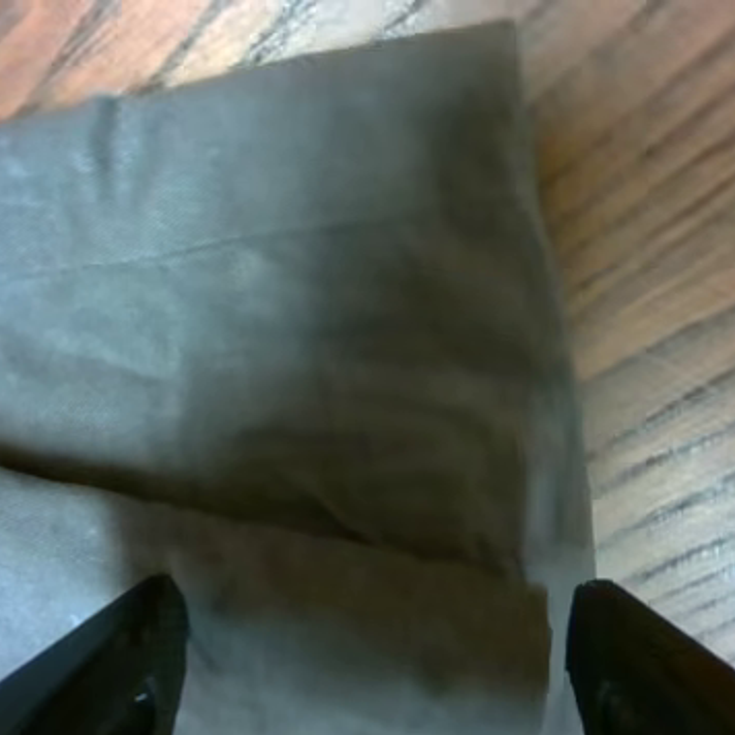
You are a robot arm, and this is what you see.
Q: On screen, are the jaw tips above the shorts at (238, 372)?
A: No.
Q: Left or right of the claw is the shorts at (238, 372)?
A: Left, no doubt.
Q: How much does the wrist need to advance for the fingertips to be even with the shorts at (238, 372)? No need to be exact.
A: Estimated 1 inch.
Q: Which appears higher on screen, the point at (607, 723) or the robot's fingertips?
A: The robot's fingertips are higher in the image.
